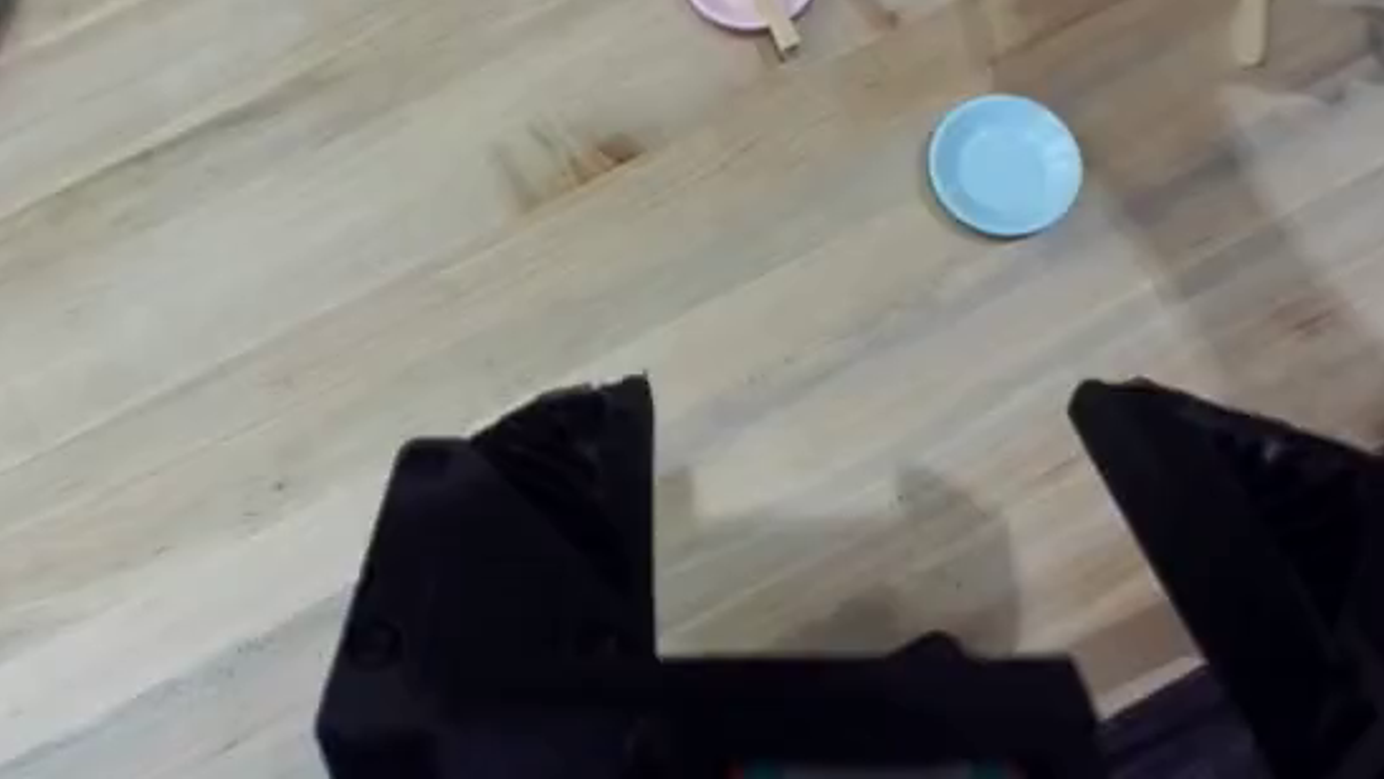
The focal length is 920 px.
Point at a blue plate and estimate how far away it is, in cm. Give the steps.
Position in the image: (1003, 150)
Edge pixels: (929, 166), (1081, 166)
Size in the image = 1081 − 929 = 152 px
Physical size ≈ 7.9 cm
Distance = focal length × physical size / size in the image = 920 × 7.9 / 152 = 47.8 cm
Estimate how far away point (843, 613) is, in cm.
45.0
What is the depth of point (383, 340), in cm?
49.1
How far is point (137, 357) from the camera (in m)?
0.495
